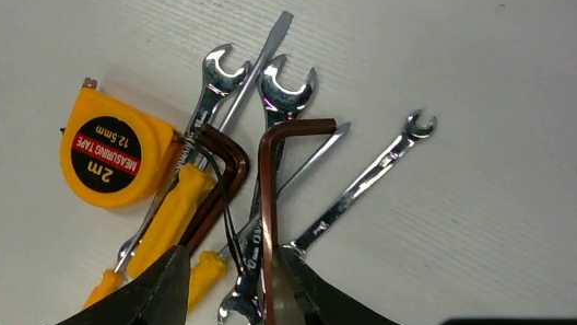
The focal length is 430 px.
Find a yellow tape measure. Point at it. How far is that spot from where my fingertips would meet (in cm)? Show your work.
Where the fingertips would meet: pixel (228, 255), depth ≈ 14.9 cm
Yellow tape measure: pixel (117, 150), depth ≈ 22.1 cm
Ahead = object depth - fingertip depth = 22.1 - 14.9 = 7.2 cm
Right of the fingertips ≈ -5.7 cm
Down from the fingertips ≈ -4.4 cm
Total distance = sqrt(ahead^2 + right^2 + down^2) = sqrt(7.2^2 + (-5.7)^2 + (-4.4)^2) = 10.2 cm
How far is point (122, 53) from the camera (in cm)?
23.9
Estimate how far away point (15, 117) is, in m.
0.253
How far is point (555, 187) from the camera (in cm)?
20.3
